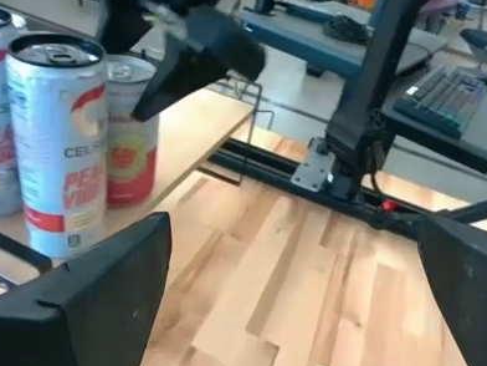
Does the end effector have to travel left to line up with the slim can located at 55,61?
yes

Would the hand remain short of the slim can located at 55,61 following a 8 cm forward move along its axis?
yes

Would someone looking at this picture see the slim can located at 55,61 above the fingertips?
yes

